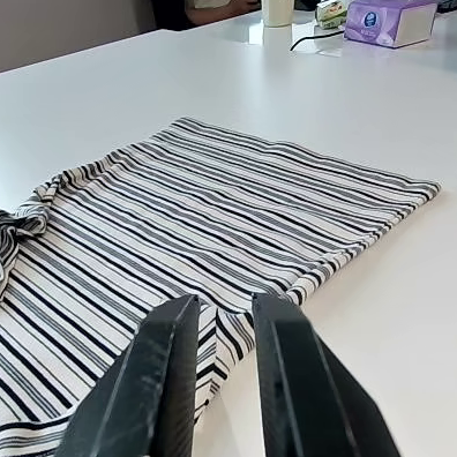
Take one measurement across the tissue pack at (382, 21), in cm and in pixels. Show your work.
Real size ≈ 15.2 cm
Edges: (346, 19), (433, 25)
Size in pixels = √((433 − 346)² + (25 − 19)²) = 87 px
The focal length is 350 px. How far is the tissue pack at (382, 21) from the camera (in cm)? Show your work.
Distance = focal length × real size ÷ size in pixels = 350 × 15.2 ÷ 87 = 61.1 cm
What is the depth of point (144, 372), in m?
0.064
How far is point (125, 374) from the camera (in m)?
0.065
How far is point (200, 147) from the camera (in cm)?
40.7
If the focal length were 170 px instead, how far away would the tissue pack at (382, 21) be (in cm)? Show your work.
Distance = focal length × real size ÷ size in pixels = 170 × 15.2 ÷ 87 = 29.7 cm
